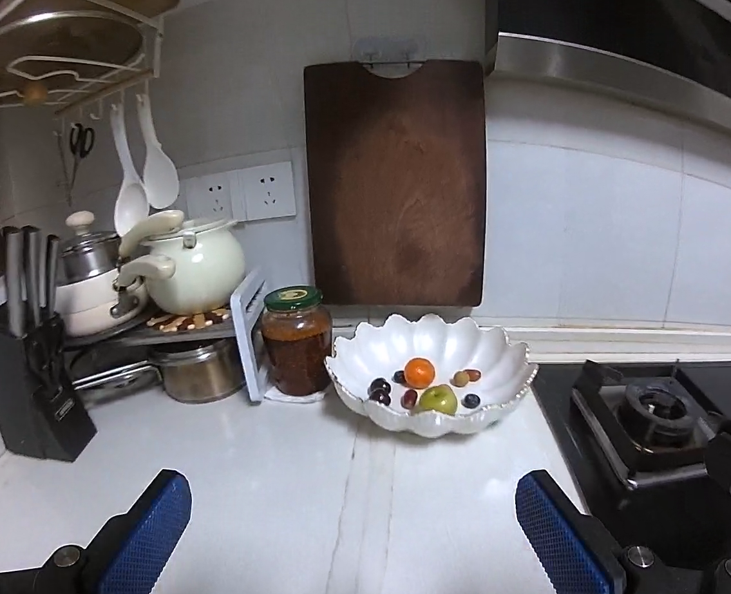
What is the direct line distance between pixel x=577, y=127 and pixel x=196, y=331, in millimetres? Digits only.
663
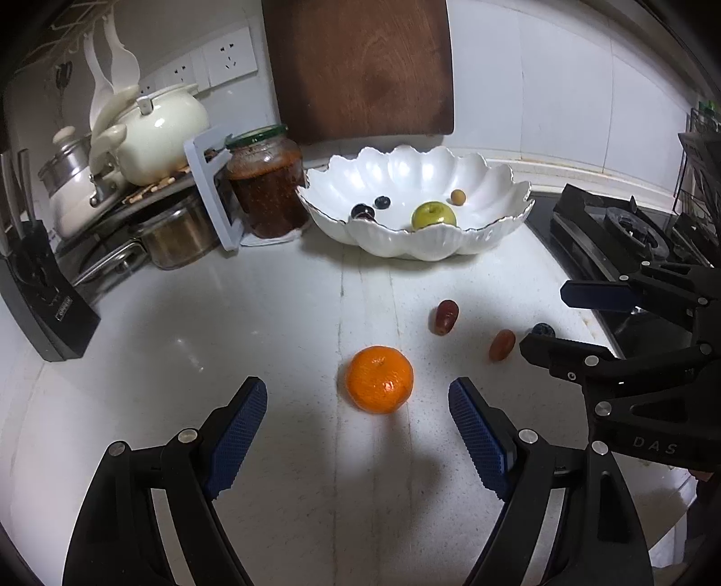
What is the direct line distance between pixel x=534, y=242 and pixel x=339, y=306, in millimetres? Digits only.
260
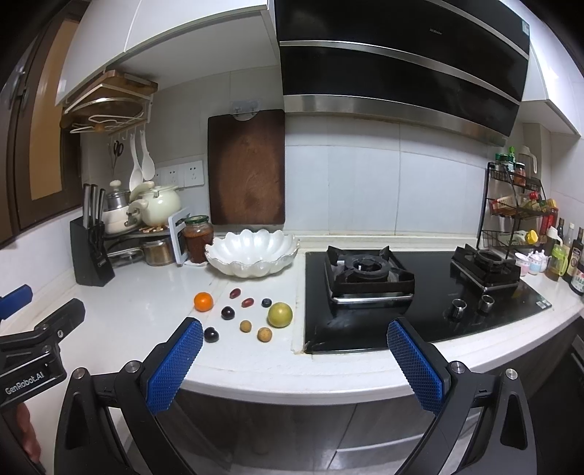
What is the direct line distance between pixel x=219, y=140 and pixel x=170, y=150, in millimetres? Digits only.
223
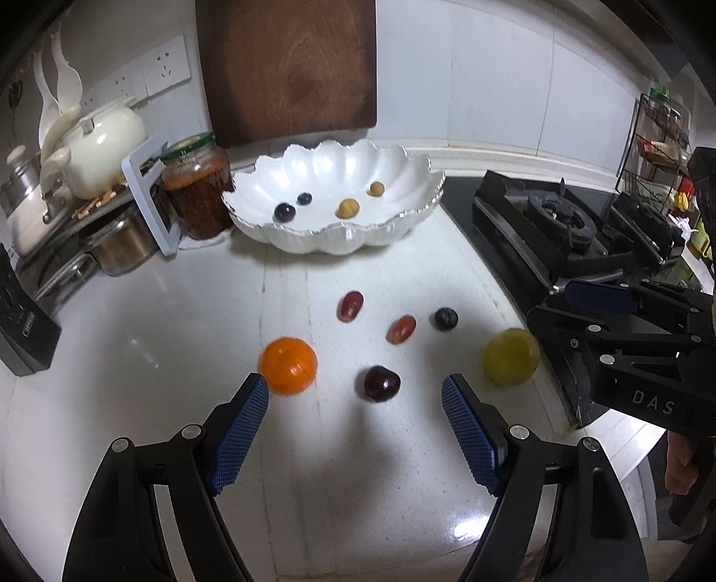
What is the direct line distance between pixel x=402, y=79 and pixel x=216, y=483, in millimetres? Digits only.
537
